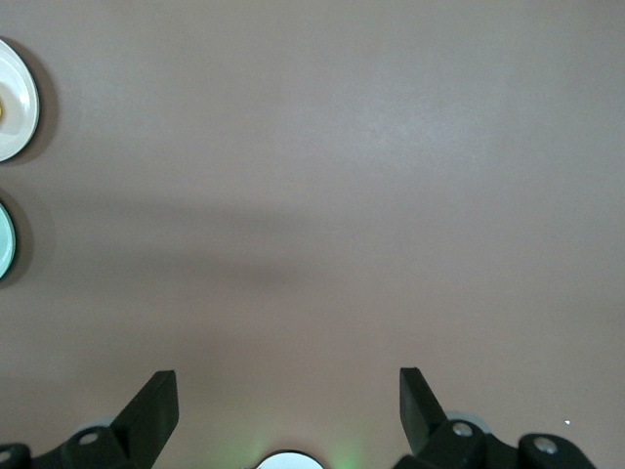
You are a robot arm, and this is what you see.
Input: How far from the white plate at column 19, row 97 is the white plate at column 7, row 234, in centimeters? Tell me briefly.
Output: approx 22.2 centimetres
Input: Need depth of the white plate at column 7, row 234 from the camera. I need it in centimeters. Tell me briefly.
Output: About 62.2 centimetres.
